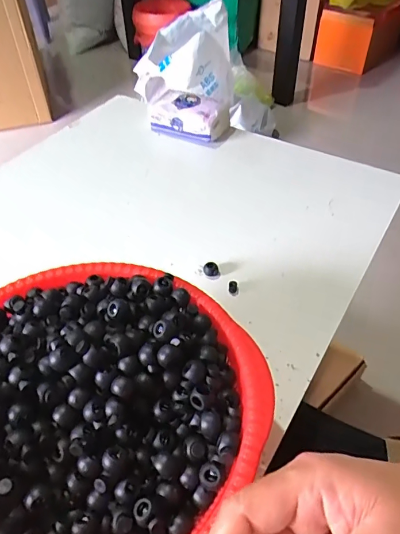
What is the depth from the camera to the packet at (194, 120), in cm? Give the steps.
Opposite edges: (149, 106), (229, 128)
True size across the view ~ 12.7 cm
Size in the image = sqrt((229 - 149)**2 + (128 - 106)**2) = 83 px
Focal length ~ 430 px
Depth = focal length * true size / size in the image = 430 * 12.7 / 83 = 65.8 cm
